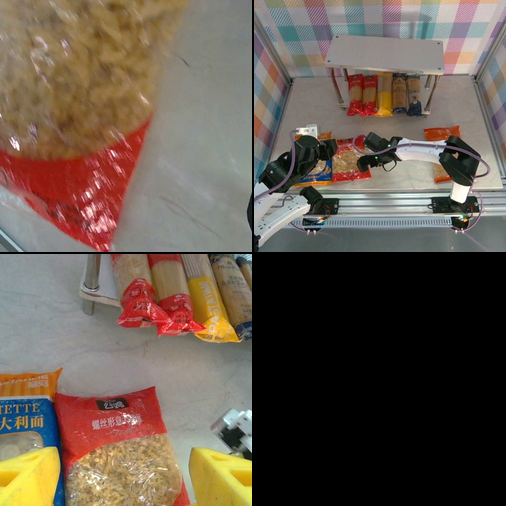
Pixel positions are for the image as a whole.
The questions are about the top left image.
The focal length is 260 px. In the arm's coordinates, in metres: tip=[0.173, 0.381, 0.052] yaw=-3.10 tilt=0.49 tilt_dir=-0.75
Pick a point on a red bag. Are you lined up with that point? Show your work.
Red bag: at (56, 64)
Going straight down, the gripper lands at: (150, 167)
Gap right in the image ≈ -0.028 m
Gap up in the image ≈ 0.050 m
Image right, in the arm's axes = (cos(yaw), sin(yaw)) = (cos(-3.10), sin(-3.10)) = (-0.999, -0.042)
Image up, in the arm's axes = (-sin(yaw), cos(yaw)) = (0.042, -0.999)
Move = gap right × image right + gap up × image up = -0.028 × (-0.999, -0.042) + 0.050 × (0.042, -0.999) = (0.030, -0.049) m
Goal = tip + move = (0.173, 0.381) + (0.030, -0.049) = (0.203, 0.332) m
Length of the move = √(0.030² + (-0.049)²) = 0.057 m
Lined up (within 0.02 m)? 0.057 ≥ 0.02, so no
